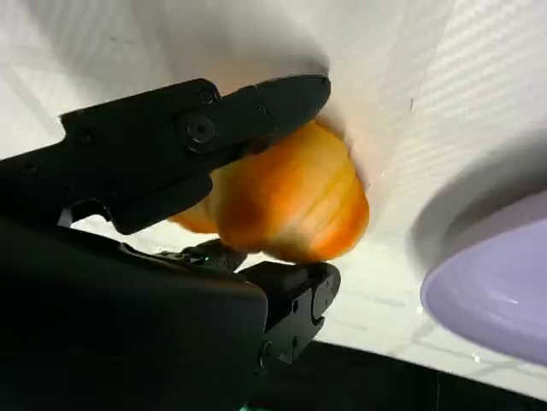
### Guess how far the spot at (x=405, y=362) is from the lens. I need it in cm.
Approximately 69.1 cm.

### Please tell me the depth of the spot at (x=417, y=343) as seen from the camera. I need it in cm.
Approximately 33.2 cm.

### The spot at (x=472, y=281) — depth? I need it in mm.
Approximately 186 mm.

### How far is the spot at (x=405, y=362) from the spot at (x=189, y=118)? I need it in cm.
Approximately 76.3 cm.

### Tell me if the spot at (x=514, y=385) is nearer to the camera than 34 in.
Yep.

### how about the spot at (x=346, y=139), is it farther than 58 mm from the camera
Yep.

